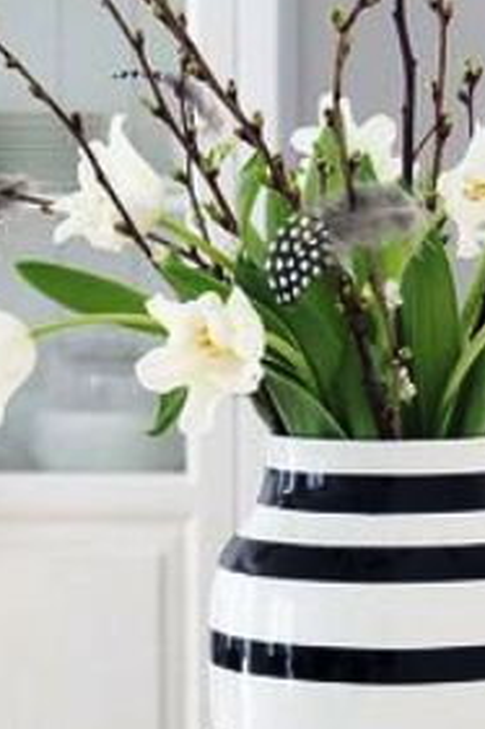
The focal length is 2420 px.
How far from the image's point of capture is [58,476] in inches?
117

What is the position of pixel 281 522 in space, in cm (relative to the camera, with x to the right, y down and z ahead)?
(2, 8, 125)

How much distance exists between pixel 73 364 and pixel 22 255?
151 mm

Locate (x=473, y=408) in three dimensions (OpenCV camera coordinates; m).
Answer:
(0.12, 0.02, 1.28)

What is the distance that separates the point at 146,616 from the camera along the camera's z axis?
2.96m

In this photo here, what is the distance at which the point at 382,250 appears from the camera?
3.98 ft

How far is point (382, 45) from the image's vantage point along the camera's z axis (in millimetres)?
3286

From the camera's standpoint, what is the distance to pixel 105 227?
4.09 ft

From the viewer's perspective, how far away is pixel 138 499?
2.94 metres

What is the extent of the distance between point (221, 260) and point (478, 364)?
0.48 feet

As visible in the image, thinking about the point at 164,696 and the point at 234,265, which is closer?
the point at 234,265

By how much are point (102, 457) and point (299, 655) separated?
1769 millimetres

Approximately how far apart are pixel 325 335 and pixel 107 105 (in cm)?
179

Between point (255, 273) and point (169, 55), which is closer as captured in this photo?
point (255, 273)

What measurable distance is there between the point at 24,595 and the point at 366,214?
75.4 inches

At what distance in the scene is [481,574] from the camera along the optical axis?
4.06 ft

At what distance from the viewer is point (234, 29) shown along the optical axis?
2.91 m

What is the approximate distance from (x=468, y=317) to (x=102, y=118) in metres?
1.78

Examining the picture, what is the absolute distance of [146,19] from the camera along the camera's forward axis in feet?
9.83

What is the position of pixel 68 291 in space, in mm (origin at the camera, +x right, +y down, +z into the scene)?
(-95, -40, 1318)

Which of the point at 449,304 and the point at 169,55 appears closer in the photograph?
the point at 449,304
